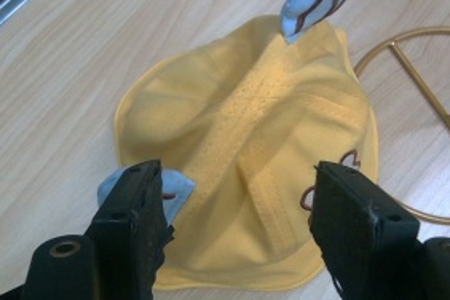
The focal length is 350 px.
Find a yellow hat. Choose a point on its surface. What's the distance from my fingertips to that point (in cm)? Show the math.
Where the fingertips would meet: at (238, 197), depth ≈ 11.2 cm
Yellow hat: at (246, 109), depth ≈ 14.3 cm
Ahead = object depth − fingertip depth = 14.3 − 11.2 = 3.1 cm
Right of the fingertips ≈ 0.6 cm
Down from the fingertips ≈ -3.4 cm
Straight-line distance = √(ahead² + right² + down²) = √(3.1² + 0.6² + (-3.4)²) = 4.6 cm
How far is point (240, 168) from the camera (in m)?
0.171
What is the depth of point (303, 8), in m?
0.143
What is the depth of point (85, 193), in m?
0.282
